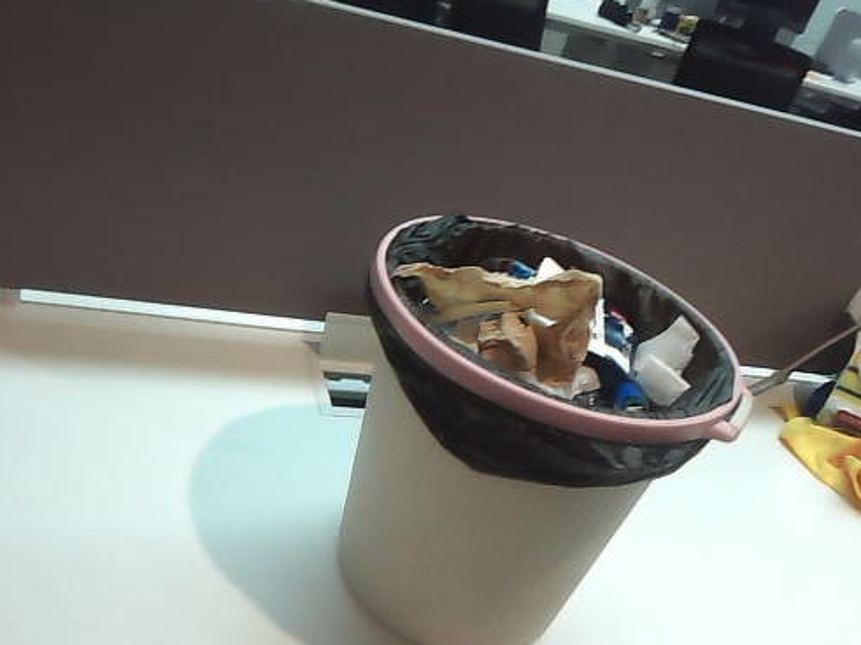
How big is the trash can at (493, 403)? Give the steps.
Actual size ≈ 31.7 cm
Endpoints: (340, 558), (629, 267)
Size in the image = sqrt((629 - 340)^2 + (558 - 267)^2) = 410 px
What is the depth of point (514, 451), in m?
0.443
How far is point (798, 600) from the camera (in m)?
0.761
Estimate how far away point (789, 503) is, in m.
0.894
